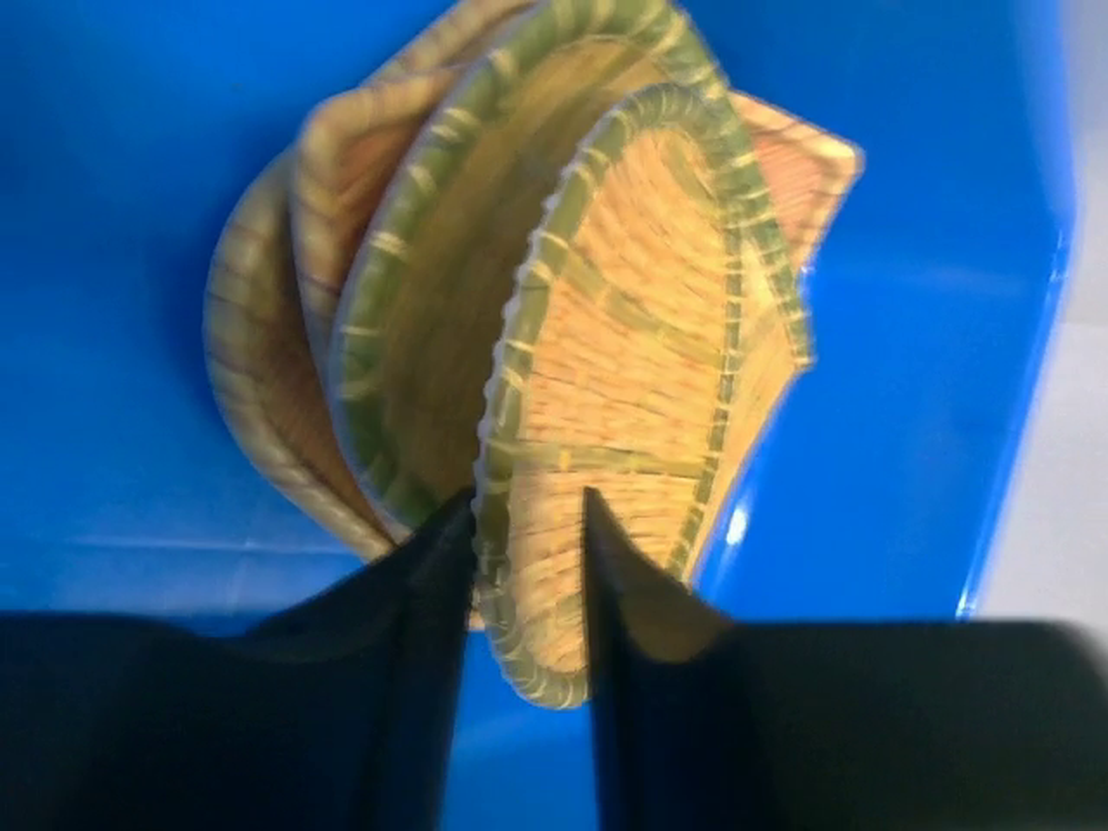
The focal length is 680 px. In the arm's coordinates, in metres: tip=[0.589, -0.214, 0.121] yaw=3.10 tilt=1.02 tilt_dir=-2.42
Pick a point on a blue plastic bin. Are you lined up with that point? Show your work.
Blue plastic bin: pixel (148, 108)
Spot straight below the gripper: (521, 496)
Error right in the picture ≈ -0.035 m
Error up in the picture ≈ 0.086 m
Picture right, in the arm's axes = (cos(yaw), sin(yaw)) = (cos(3.10), sin(3.10)) = (-0.999, 0.042)
Picture up, in the arm's axes = (-sin(yaw), cos(yaw)) = (-0.042, -0.999)
Move = error right · picture right + error up · picture up = -0.035 · (-0.999, 0.042) + 0.086 · (-0.042, -0.999) = (0.031, -0.087) m
Target = tip + move = (0.589, -0.214) + (0.031, -0.087) = (0.620, -0.301) m
Length of the move = √(0.031² + (-0.087)²) = 0.092 m
Lined up (within 0.02 m)? 0.092 ≥ 0.02, so no
